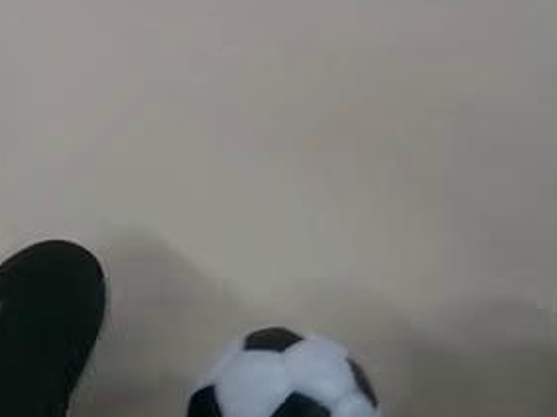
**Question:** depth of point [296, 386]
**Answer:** about 8.6 centimetres

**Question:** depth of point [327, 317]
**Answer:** about 11.3 centimetres

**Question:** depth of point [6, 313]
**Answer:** about 7.8 centimetres

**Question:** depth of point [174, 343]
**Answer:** about 10.9 centimetres

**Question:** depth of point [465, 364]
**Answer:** about 10.8 centimetres

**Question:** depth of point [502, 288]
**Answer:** about 11.7 centimetres

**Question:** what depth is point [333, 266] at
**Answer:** about 12.0 centimetres

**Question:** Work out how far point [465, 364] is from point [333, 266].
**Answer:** about 2.5 centimetres

